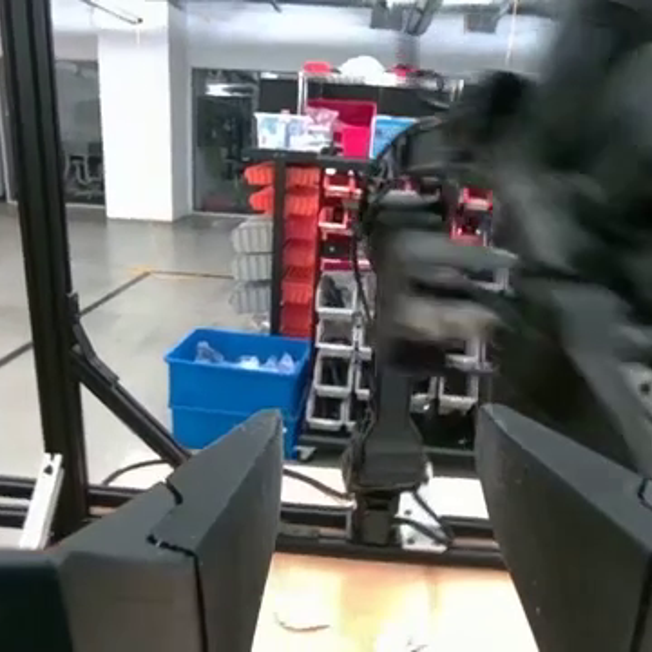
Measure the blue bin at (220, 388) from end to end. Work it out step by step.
True size ≈ 53.8 cm
Edge pixels: (169, 366), (304, 382)
Size in pixels = sqrt((304 - 169)^2 + (382 - 366)^2) = 136 px
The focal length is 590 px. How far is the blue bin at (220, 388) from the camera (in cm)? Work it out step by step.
Distance from the camera = focal length * true size / size in pixels = 590 * 53.8 / 136 = 233.4 cm
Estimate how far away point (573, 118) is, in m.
0.245
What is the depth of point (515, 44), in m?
4.732
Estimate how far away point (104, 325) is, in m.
3.662
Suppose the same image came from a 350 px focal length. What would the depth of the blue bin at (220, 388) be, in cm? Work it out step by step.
Distance from the camera = focal length * true size / size in pixels = 350 * 53.8 / 136 = 138.5 cm
